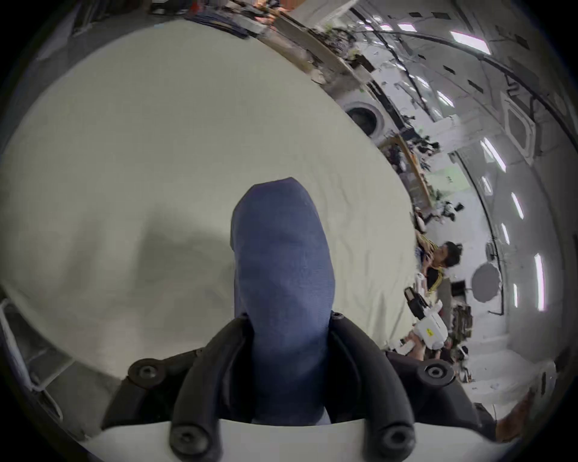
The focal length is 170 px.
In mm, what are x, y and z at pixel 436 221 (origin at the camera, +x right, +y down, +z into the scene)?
(3869, -255, 3399)

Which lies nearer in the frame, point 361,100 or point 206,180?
point 206,180

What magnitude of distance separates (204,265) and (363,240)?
0.451 meters

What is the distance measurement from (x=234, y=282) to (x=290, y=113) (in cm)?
45.5

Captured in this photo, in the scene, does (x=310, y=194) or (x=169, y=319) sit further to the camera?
(x=310, y=194)

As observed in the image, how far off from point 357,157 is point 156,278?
0.775 m

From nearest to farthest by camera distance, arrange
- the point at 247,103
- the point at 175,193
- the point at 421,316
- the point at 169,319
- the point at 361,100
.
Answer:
the point at 169,319 < the point at 175,193 < the point at 247,103 < the point at 421,316 < the point at 361,100

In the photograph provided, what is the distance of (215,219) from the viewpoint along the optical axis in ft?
0.741

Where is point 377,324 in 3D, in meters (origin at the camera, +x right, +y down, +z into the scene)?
(0.293, 0.310, 0.464)

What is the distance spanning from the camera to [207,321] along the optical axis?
0.605 feet

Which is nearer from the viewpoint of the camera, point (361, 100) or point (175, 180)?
point (175, 180)

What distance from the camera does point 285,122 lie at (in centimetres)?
38.5

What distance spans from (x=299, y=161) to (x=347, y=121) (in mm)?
652

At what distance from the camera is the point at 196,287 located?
187mm

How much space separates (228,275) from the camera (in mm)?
223

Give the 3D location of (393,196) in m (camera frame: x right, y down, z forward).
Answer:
(0.639, -0.214, 0.910)

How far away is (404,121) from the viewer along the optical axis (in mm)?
1186

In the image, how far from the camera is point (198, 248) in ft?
0.660

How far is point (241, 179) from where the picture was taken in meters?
0.265

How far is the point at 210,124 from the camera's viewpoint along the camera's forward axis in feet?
0.796

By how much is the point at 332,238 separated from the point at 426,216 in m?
4.861

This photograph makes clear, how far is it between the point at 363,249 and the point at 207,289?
1.439 feet

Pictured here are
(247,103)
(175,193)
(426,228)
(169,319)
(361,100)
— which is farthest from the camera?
(426,228)
